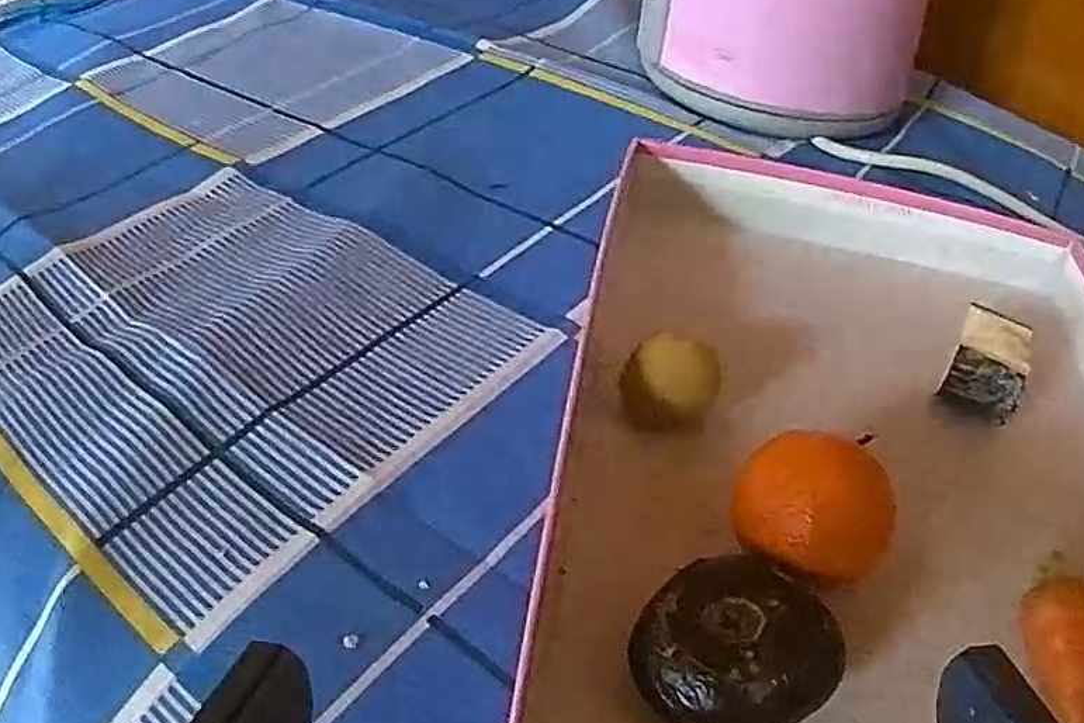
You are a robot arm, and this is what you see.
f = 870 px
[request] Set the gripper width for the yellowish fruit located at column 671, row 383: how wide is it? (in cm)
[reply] 2.7 cm.
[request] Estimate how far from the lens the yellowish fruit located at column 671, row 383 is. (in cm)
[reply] 23.1 cm.
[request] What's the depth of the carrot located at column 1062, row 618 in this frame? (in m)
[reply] 0.190 m.
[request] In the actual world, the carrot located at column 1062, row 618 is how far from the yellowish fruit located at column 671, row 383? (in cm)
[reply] 12.0 cm.
